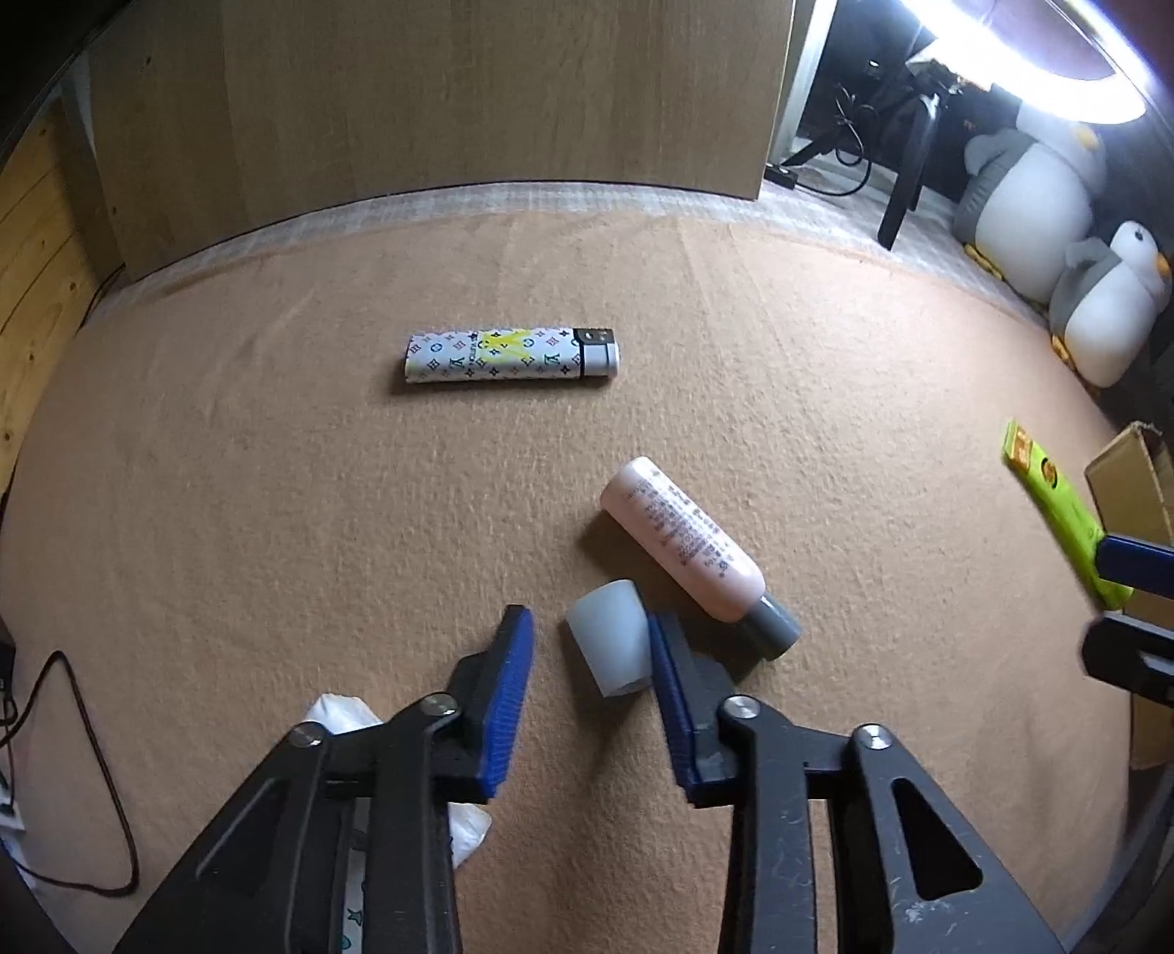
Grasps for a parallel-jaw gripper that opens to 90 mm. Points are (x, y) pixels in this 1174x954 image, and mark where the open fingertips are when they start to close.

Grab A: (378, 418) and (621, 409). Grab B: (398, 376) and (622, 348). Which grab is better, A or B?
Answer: B

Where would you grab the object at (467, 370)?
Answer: [[508, 405], [516, 324]]

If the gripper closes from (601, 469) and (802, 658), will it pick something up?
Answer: Yes

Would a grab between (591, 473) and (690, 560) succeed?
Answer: No

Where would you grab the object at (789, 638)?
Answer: [[604, 470], [799, 656]]

